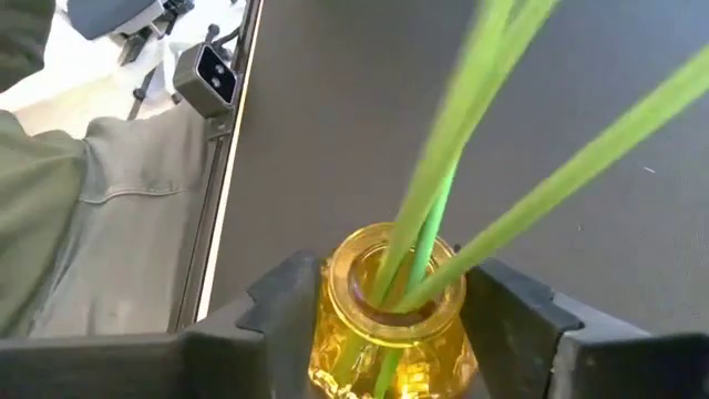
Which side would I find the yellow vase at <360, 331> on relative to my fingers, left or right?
Left, that's it.
